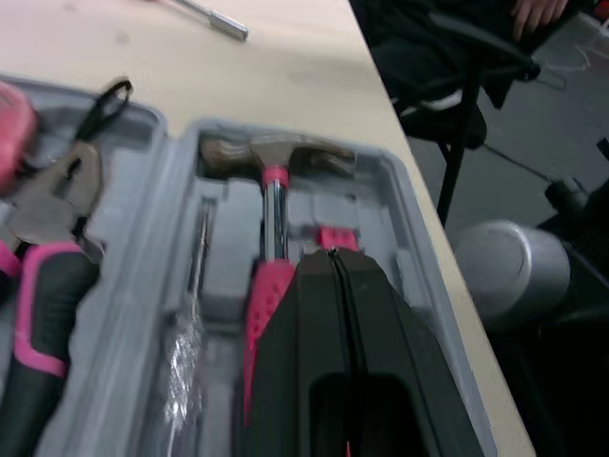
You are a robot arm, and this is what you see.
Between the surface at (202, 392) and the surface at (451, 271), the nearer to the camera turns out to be the surface at (202, 392).
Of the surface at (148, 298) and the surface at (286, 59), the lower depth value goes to the surface at (148, 298).
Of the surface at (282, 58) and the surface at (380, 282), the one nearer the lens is the surface at (380, 282).
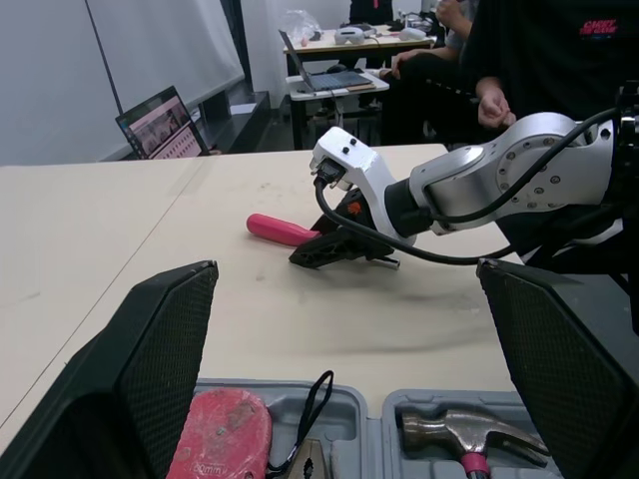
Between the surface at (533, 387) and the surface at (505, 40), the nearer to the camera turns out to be the surface at (533, 387).
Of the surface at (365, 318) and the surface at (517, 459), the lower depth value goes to the surface at (517, 459).
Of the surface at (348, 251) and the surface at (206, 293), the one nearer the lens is the surface at (206, 293).
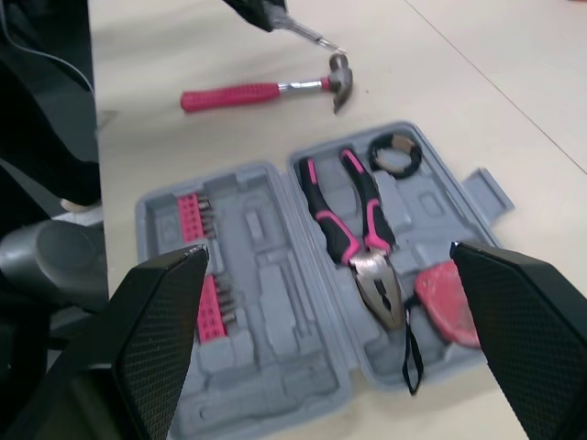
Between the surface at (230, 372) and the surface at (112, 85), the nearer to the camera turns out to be the surface at (230, 372).
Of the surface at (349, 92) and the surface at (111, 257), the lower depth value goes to the surface at (111, 257).
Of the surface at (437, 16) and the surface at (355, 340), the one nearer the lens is the surface at (355, 340).
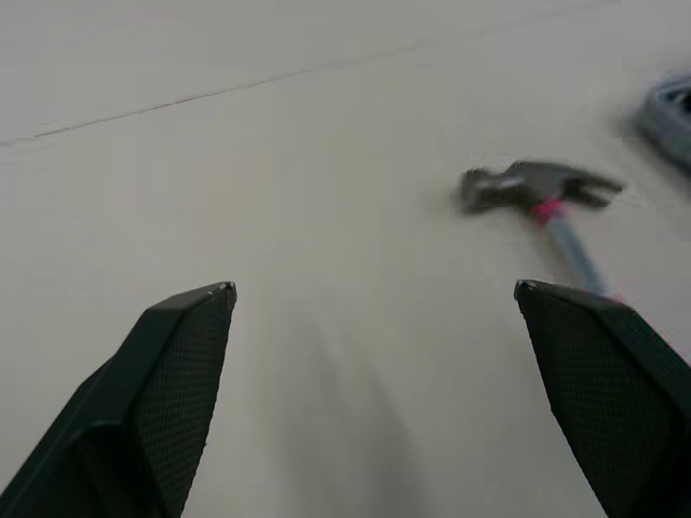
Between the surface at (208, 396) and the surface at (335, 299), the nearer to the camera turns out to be the surface at (208, 396).
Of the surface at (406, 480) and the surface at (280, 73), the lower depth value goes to the surface at (406, 480).
